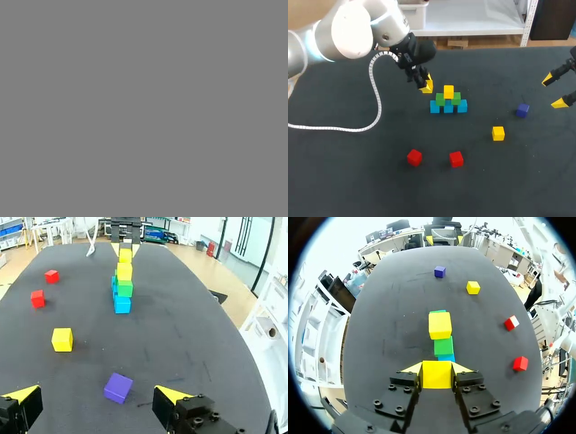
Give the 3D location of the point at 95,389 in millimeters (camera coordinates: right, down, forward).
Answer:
(-68, 94, 206)

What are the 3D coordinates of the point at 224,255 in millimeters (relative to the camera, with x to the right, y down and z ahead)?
(2391, -1912, 3628)

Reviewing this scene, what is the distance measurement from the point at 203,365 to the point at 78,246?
0.728 metres

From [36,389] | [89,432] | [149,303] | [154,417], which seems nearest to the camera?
[36,389]

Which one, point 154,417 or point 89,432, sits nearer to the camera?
point 89,432

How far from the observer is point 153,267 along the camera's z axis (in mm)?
546

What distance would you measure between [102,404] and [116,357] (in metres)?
0.084

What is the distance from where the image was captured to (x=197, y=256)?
3.428 meters

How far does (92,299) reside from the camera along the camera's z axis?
14.06 inches

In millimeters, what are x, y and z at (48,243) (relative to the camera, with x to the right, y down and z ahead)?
(-2014, -1917, 2653)

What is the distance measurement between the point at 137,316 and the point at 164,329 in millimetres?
64

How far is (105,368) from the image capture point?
23.6 cm

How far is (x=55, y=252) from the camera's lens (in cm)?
57.6

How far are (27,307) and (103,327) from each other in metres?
0.208

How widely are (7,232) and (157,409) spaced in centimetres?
474.7

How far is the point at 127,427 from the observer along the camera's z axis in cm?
17.6

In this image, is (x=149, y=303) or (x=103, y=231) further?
(x=103, y=231)

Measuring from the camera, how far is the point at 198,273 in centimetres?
261.9

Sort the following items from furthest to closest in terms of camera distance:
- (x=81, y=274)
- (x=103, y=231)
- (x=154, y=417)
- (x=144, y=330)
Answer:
(x=103, y=231) → (x=81, y=274) → (x=144, y=330) → (x=154, y=417)

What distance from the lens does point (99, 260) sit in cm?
53.4

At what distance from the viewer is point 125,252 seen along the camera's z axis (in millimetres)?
350

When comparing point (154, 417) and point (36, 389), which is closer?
point (36, 389)

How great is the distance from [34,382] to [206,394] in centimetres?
28.4
